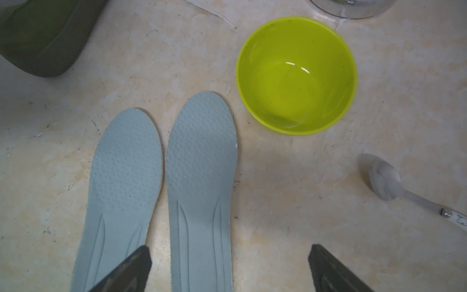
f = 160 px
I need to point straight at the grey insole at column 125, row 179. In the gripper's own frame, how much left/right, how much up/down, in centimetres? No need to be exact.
You'd move 12 centimetres to the left and 2 centimetres down.
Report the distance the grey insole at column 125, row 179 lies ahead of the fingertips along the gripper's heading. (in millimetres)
Around 92 millimetres forward.
